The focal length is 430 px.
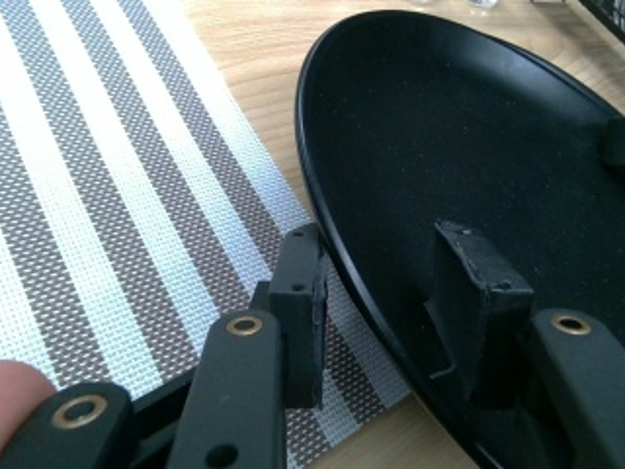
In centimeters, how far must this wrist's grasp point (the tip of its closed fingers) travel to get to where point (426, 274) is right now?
3.2

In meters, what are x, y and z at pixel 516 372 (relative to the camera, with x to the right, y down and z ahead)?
(0.036, 0.024, 0.072)

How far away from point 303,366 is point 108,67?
0.159 metres

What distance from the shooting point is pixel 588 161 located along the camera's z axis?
0.207 metres

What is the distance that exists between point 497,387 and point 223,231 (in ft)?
0.350

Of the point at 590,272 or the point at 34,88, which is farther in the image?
the point at 590,272

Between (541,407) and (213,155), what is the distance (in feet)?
0.470

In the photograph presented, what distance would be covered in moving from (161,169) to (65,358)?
7.2 centimetres

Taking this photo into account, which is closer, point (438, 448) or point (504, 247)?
point (438, 448)

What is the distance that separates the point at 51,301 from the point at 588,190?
0.232 metres

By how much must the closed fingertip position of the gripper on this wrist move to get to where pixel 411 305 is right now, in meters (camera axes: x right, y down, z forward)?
(0.009, 0.012, 0.001)

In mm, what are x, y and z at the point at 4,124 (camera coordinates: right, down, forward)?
(-104, -37, 150)

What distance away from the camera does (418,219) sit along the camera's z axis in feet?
0.513

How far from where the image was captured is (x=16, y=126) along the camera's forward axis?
0.497 ft

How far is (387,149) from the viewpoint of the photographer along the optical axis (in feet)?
0.544

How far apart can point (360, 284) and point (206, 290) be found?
71mm

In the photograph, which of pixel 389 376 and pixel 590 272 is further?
pixel 590 272

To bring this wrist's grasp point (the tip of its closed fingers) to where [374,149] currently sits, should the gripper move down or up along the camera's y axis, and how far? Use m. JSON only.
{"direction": "up", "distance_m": 0.040}

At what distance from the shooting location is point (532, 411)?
0.216 feet

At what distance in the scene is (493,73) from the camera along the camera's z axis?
0.207 m

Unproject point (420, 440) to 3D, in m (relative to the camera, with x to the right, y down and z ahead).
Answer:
(0.036, 0.068, 0.136)

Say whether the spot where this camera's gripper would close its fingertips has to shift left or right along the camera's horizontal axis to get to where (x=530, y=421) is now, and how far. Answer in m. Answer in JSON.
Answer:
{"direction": "right", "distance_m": 0.017}

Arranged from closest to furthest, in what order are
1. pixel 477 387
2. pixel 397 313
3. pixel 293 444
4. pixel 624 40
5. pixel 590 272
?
1. pixel 477 387
2. pixel 397 313
3. pixel 293 444
4. pixel 590 272
5. pixel 624 40

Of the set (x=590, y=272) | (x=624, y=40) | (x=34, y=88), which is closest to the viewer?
(x=34, y=88)

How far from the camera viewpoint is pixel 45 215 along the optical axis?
13.8cm

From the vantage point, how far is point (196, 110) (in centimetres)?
18.0

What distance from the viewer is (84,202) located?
0.474 feet
